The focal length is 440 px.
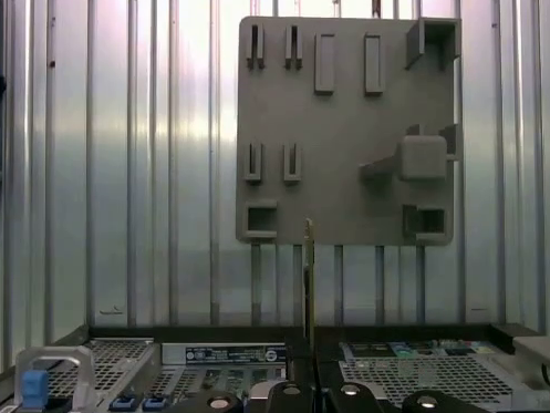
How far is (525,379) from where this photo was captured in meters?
0.317

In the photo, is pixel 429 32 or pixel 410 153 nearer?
pixel 410 153

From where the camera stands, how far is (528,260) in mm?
423

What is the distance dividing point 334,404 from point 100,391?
0.814 ft

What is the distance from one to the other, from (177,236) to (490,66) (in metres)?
0.349

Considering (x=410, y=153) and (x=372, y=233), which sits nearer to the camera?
(x=410, y=153)

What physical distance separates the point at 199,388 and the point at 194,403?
26.3 centimetres

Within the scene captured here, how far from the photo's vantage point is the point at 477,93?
423mm

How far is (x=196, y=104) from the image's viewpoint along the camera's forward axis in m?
0.424

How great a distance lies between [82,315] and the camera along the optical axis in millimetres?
424

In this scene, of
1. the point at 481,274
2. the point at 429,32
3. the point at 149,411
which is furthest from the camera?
the point at 481,274

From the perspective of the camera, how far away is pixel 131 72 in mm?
424

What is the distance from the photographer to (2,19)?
422 mm

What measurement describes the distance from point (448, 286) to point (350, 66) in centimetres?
23.2

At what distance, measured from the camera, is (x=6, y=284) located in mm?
424

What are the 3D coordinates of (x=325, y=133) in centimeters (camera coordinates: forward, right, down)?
(41.5, 4.9, -7.0)

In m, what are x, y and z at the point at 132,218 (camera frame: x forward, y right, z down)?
(0.425, -0.137, 0.012)

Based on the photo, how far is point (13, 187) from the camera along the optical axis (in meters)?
0.424

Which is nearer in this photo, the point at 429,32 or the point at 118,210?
the point at 429,32

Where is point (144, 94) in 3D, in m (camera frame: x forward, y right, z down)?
(0.424, -0.126, -0.108)

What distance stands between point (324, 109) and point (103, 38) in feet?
0.742

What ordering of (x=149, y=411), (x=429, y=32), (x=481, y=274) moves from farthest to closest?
1. (x=481, y=274)
2. (x=429, y=32)
3. (x=149, y=411)

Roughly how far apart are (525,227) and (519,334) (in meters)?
0.107
